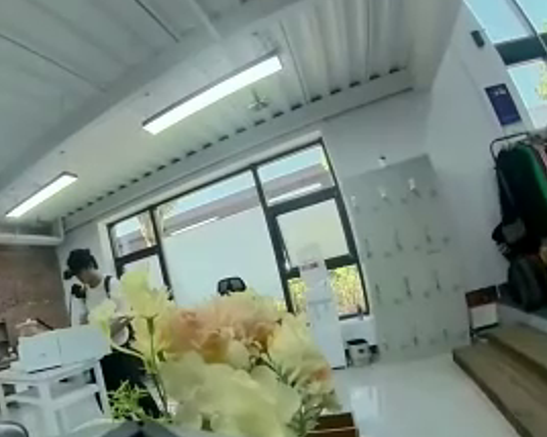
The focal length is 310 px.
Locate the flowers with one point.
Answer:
[235, 360]

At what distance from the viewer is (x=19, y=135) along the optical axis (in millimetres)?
2165

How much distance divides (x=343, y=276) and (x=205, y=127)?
7.837 ft

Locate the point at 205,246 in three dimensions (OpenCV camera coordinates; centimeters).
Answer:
(-93.4, 37.6, 428.8)

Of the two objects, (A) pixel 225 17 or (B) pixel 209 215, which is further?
(B) pixel 209 215

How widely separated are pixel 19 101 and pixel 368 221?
10.701ft

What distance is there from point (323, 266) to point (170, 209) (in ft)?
7.931

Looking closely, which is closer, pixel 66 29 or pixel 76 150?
pixel 66 29

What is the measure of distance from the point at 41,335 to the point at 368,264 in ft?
9.532

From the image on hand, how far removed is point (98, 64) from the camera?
196.3cm

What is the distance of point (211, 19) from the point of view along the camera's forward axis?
2.059 meters

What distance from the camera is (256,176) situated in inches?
165.91

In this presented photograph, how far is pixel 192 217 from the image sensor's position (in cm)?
438.4

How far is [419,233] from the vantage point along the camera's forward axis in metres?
3.079

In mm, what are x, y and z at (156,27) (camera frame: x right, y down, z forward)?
(-690, -1352, 1923)

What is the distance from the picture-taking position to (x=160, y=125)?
2.414m

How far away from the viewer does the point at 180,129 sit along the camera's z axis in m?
3.422

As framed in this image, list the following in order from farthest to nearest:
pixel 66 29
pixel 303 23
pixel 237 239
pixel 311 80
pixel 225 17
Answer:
1. pixel 237 239
2. pixel 311 80
3. pixel 303 23
4. pixel 225 17
5. pixel 66 29
